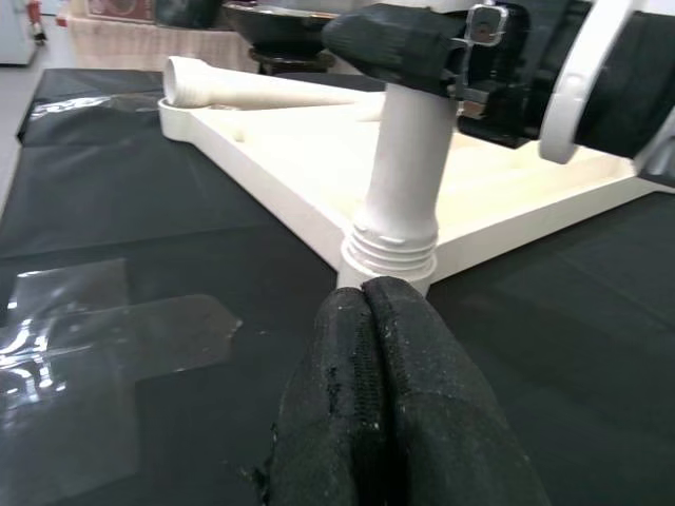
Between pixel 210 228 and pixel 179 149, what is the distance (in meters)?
0.146

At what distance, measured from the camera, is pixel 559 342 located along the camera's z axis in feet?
0.767

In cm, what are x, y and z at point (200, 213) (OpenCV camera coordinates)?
(-9.8, -2.8, 30.6)

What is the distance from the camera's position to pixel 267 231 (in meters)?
0.299

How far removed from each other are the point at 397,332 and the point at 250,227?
24.3 cm

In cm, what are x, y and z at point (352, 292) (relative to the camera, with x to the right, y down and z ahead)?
(0.3, 0.8, 8.5)

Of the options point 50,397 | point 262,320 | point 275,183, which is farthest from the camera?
point 275,183

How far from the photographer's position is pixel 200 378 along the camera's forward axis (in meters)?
0.188

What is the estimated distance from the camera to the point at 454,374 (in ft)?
0.209

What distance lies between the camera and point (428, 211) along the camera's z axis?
0.649 feet

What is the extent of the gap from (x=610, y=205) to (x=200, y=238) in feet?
1.115

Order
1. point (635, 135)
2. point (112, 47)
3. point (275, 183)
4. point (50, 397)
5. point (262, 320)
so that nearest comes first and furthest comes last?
point (635, 135) < point (50, 397) < point (262, 320) < point (275, 183) < point (112, 47)

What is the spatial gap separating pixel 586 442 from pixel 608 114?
13.5 cm

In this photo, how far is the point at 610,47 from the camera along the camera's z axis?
4.93 inches

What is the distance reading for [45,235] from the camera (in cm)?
25.8

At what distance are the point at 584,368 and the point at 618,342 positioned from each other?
1.59 inches

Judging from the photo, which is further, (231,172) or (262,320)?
(231,172)

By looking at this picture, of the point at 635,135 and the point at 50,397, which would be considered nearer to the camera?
the point at 635,135

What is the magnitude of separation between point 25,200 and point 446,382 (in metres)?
0.321

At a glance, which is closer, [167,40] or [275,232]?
[275,232]

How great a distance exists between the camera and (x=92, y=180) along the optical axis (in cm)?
32.4

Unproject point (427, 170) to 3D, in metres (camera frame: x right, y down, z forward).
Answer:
(0.038, -0.035, 0.183)

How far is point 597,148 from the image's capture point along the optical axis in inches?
5.66
